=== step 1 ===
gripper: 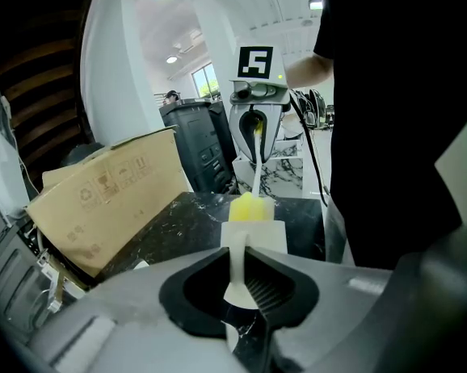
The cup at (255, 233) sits twelve centimetres from the camera.
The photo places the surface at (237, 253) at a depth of ten centimetres.
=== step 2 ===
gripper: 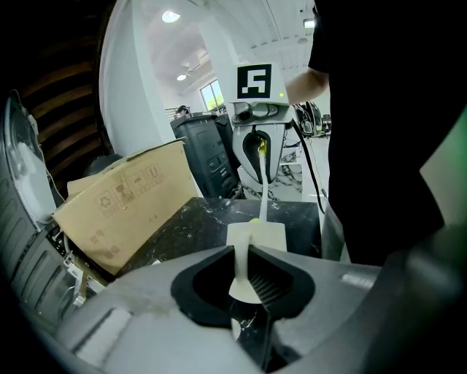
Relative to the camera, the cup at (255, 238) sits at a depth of twelve centimetres.
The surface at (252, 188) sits eighty-seven centimetres from the camera.
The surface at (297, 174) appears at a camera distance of sixty-five centimetres.
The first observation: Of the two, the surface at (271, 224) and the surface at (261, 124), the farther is the surface at (261, 124).
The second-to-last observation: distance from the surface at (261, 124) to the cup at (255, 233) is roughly twenty centimetres
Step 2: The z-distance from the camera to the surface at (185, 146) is eighty-four centimetres.
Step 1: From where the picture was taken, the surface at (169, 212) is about thirty-nine centimetres away.
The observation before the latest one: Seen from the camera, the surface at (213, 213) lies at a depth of thirty-three centimetres.
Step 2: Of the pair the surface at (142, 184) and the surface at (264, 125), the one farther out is the surface at (142, 184).
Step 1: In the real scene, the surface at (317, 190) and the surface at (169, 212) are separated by two hundred four centimetres, point to point.
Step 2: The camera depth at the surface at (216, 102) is four hundred twelve centimetres.
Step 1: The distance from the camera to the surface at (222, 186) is one hundred twenty-five centimetres.
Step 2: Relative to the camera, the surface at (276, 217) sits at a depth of twenty-seven centimetres.
